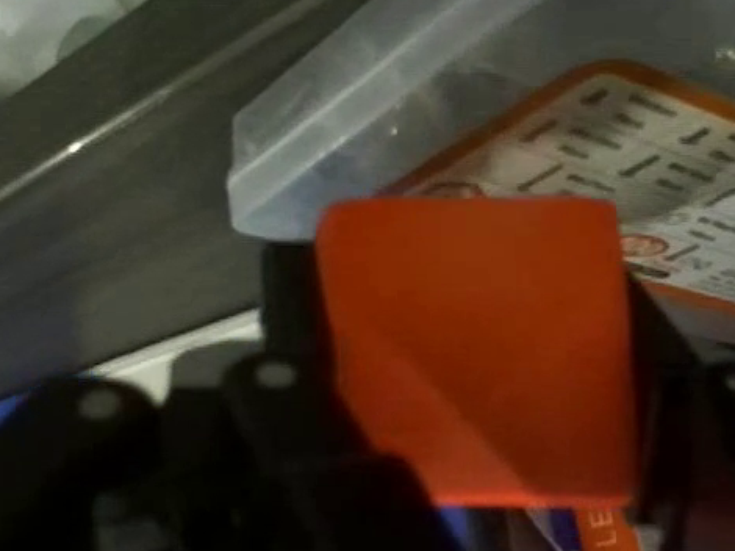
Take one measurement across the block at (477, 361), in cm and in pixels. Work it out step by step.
Actual size ≈ 3.8 cm
Endpoints: (476, 198), (479, 507)
Size in the image = √((479 - 476)² + (507 - 198)²) = 309 px
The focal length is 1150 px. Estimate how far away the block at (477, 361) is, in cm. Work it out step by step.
Depth = focal length × actual size / size in the image = 1150 × 3.8 / 309 = 14.1 cm
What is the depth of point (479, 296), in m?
0.143
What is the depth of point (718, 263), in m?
0.254
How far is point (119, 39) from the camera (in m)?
0.241
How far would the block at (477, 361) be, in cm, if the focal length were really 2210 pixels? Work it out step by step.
Depth = focal length × actual size / size in the image = 2210 × 3.8 / 309 = 27.2 cm
